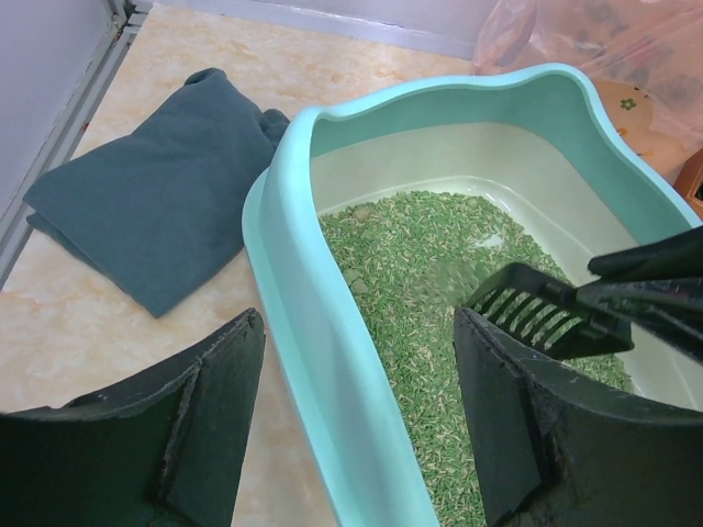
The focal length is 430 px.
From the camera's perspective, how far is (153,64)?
1.716ft

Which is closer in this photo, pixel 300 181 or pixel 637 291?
pixel 637 291

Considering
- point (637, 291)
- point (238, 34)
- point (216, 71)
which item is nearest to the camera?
point (637, 291)

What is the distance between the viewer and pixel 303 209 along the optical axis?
0.855 feet

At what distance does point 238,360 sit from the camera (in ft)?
0.387

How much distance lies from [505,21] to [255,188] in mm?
304

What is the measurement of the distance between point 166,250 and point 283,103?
0.247 m

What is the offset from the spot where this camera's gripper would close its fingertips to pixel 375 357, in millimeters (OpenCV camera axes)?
(8, 29, 74)

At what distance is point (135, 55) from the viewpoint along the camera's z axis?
1.725 ft

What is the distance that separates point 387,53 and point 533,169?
0.942ft

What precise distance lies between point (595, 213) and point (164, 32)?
22.14 inches

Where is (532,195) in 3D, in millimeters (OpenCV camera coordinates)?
(189, -74, 462)

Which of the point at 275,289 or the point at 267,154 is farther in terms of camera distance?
the point at 267,154

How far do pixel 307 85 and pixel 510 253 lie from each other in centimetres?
32.6

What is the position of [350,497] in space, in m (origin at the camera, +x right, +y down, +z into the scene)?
(-0.003, 0.132, 0.241)

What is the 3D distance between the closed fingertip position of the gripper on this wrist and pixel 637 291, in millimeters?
143

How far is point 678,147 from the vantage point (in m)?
0.415

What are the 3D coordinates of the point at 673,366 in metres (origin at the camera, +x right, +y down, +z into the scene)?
(0.271, 0.087, 0.363)

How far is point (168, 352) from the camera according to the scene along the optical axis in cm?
36.1

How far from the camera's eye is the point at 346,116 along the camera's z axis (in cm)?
30.6

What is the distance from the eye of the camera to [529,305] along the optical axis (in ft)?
0.986

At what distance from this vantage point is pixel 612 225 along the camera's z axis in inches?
15.43

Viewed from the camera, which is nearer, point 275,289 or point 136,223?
point 275,289

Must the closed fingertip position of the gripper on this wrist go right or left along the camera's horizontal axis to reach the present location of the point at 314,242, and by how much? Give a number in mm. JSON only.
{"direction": "left", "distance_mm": 26}

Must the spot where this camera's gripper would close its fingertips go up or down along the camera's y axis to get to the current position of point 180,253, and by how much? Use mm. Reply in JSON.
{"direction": "up", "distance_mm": 29}

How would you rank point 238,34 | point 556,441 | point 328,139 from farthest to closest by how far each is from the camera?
point 238,34 → point 328,139 → point 556,441

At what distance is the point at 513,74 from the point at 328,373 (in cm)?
28.5
